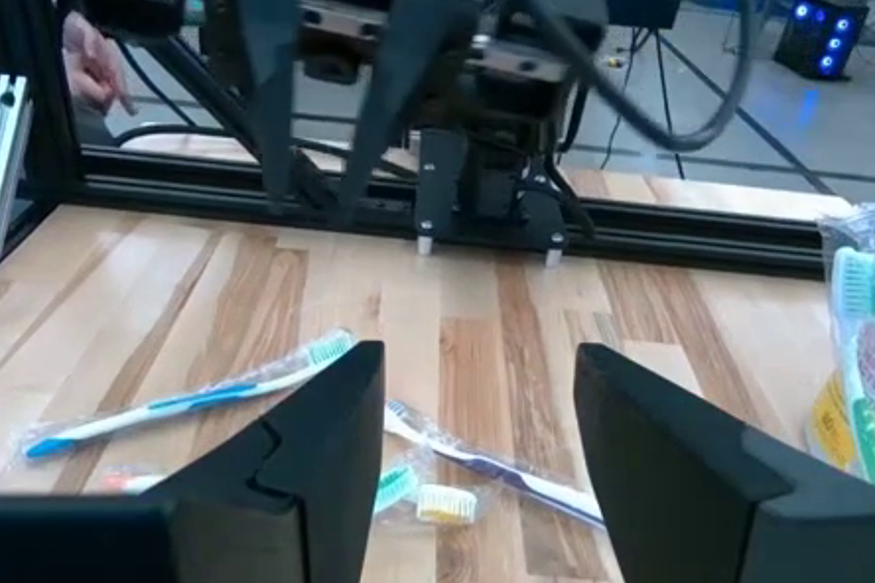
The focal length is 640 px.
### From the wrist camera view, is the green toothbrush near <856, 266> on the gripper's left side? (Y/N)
N

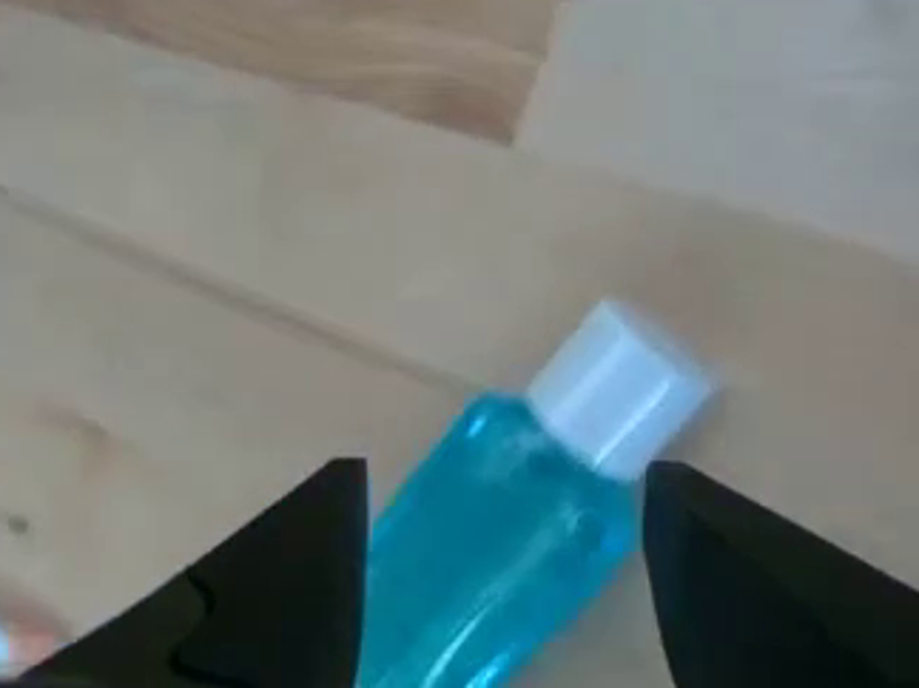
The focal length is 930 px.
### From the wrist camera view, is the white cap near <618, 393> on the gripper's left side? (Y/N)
N

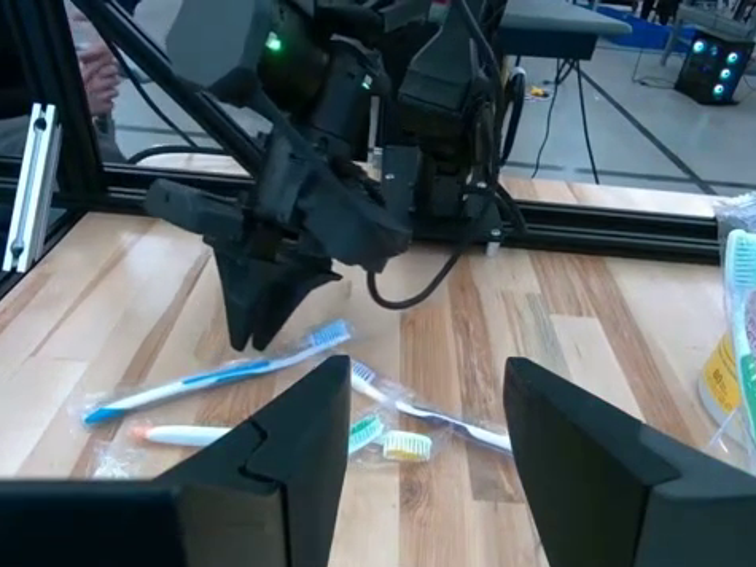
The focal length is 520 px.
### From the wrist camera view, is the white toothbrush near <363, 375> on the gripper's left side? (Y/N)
Y

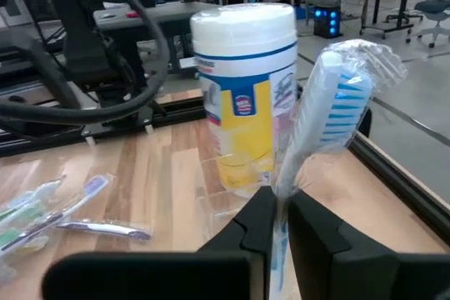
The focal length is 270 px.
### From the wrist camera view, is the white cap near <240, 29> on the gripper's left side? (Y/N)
Y

